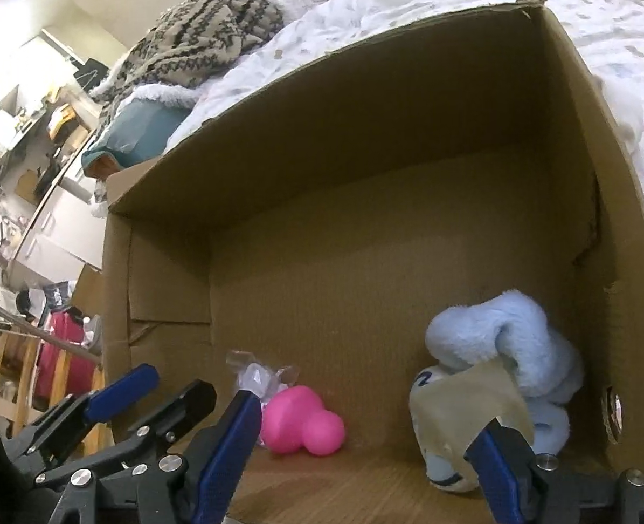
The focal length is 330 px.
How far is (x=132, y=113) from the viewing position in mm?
495

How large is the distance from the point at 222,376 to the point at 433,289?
182 mm

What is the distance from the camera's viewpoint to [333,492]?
12.4 centimetres

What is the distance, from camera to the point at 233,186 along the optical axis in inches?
8.34

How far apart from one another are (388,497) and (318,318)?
0.122m

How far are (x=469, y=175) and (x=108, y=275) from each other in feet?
0.801

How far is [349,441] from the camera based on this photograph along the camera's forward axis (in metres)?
0.179

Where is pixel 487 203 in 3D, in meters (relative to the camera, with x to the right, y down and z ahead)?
(0.091, -0.035, 0.168)

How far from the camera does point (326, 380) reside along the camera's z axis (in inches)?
7.88

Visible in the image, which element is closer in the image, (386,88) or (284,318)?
(386,88)

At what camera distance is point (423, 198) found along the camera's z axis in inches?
7.45

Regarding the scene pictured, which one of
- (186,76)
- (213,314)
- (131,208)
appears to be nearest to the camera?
(131,208)

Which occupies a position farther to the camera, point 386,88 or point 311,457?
point 311,457

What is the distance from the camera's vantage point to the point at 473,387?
4.22 inches

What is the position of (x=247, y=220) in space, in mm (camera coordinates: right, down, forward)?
(-61, -35, 266)

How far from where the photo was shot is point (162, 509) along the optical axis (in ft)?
0.173

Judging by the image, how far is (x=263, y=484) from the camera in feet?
0.457

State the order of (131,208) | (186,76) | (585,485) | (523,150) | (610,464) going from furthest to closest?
(186,76) > (131,208) > (523,150) > (610,464) > (585,485)

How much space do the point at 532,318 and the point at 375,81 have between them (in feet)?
0.373

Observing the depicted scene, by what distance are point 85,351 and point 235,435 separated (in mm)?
1614

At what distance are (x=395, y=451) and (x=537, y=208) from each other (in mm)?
159

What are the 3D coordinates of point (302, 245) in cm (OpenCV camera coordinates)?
(-1.4, -1.1, 23.1)

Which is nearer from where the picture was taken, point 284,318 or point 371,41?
point 371,41
